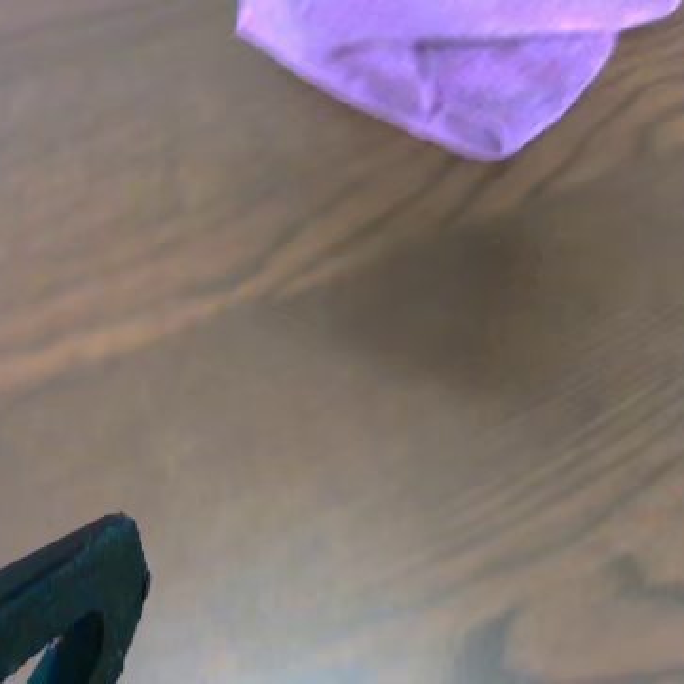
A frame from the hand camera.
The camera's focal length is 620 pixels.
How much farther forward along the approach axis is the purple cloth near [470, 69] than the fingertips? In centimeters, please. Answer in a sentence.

Ignoring sideways offset, the purple cloth near [470, 69] is ahead of the fingertips along the approach axis by 29.7 cm.

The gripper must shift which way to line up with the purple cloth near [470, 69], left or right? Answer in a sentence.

Horizontally, the purple cloth near [470, 69] is offset from the gripper to the right.

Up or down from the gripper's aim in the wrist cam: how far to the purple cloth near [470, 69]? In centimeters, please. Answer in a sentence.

In the wrist camera image, the vertical offset of the purple cloth near [470, 69] from the gripper's pointing line is 6.6 cm up.

